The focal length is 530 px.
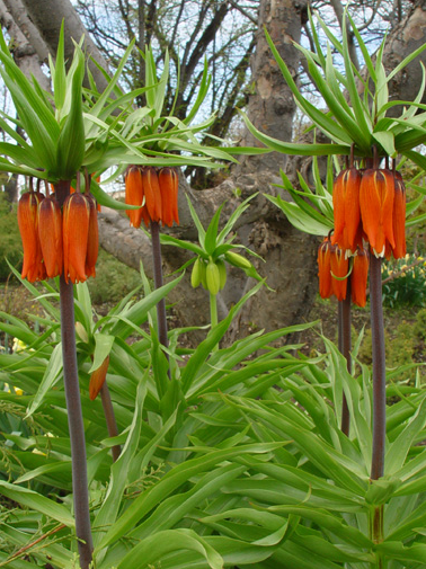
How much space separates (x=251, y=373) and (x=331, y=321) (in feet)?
16.7

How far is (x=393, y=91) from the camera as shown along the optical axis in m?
2.55

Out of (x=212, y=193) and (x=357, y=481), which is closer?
(x=357, y=481)

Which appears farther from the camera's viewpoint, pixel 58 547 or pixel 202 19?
pixel 202 19

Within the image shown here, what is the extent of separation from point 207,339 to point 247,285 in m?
1.60

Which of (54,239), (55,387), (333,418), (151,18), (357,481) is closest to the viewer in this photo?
(54,239)

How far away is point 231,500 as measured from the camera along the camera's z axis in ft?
3.72

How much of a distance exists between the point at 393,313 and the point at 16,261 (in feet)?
20.3

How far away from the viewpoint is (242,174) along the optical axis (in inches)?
115

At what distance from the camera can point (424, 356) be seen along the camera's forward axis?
201 inches

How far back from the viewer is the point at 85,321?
120 centimetres

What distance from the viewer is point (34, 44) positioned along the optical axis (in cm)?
303

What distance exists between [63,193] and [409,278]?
253 inches

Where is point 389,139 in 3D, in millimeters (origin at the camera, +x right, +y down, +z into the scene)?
(289, -238, 861)

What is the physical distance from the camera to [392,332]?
594 centimetres

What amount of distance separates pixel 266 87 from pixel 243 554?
8.53 feet

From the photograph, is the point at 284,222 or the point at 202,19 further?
the point at 202,19

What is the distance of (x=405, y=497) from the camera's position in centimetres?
119

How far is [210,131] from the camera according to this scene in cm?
966

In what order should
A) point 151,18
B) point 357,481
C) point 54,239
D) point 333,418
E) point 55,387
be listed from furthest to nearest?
point 151,18 → point 55,387 → point 333,418 → point 357,481 → point 54,239

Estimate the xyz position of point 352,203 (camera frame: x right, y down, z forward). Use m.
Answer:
(0.25, -0.14, 0.94)

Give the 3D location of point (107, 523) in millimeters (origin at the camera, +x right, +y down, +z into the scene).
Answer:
(-209, 474, 1078)

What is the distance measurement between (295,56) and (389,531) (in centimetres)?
268
